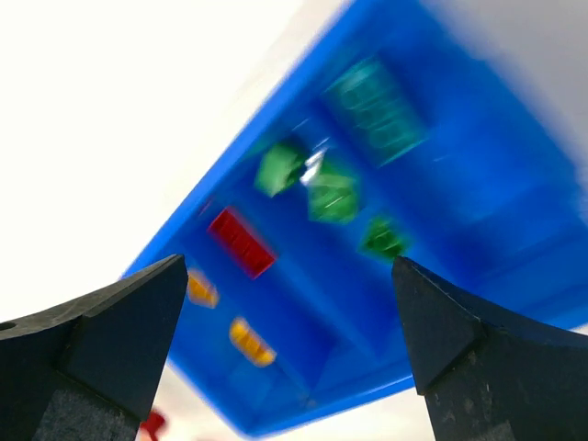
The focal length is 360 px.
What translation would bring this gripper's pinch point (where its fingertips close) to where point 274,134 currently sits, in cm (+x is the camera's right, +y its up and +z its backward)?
(-1.3, 7.5, -9.2)

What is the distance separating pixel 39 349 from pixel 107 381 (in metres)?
0.029

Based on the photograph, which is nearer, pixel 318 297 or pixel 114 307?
pixel 114 307

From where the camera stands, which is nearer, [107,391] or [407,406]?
[107,391]

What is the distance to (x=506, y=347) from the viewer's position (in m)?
0.066

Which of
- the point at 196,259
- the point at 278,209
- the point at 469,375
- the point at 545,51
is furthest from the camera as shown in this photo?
the point at 196,259

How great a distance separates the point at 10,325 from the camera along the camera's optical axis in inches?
3.07

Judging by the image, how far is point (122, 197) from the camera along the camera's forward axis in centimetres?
39.6

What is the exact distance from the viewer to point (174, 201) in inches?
14.53

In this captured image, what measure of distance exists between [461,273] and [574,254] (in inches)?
2.78

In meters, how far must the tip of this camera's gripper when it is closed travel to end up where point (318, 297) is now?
0.135

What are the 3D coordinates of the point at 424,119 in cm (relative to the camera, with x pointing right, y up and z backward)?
(8.3, 6.7, -24.6)

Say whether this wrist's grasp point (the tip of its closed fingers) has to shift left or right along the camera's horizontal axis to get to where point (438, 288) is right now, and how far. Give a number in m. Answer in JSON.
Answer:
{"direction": "right", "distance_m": 0.046}

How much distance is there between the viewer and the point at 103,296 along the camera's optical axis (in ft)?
0.321

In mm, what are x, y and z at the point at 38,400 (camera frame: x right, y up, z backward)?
(-50, -35, -68)

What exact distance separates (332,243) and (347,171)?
0.231 ft

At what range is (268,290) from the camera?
1.125 ft

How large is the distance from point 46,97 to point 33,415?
414mm

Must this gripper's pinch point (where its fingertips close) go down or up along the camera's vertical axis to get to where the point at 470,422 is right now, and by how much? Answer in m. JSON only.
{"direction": "down", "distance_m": 0.027}

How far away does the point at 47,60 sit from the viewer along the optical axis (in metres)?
0.357

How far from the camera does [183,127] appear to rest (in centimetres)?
32.8

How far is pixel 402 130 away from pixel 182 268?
6.54 inches

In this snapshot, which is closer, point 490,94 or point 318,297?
point 490,94

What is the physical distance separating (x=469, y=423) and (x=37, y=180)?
52.2 cm

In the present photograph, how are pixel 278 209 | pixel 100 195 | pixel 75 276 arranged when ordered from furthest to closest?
1. pixel 75 276
2. pixel 100 195
3. pixel 278 209

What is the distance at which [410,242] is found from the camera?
0.264m

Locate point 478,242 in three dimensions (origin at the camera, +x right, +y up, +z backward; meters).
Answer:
(0.130, -0.018, -0.265)
